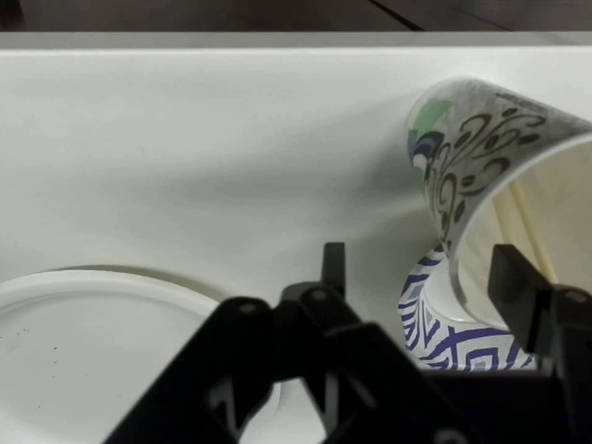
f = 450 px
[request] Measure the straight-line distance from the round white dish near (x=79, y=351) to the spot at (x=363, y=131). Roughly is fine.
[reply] 24cm
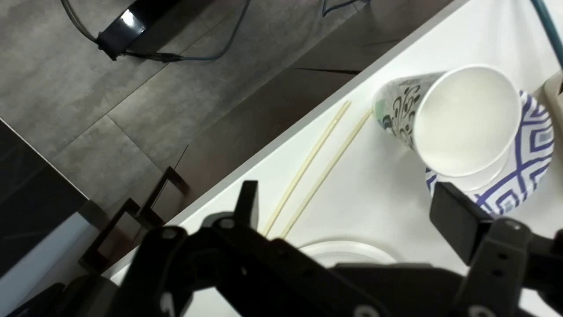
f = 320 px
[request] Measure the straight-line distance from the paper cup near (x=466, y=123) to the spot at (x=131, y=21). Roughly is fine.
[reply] 97cm
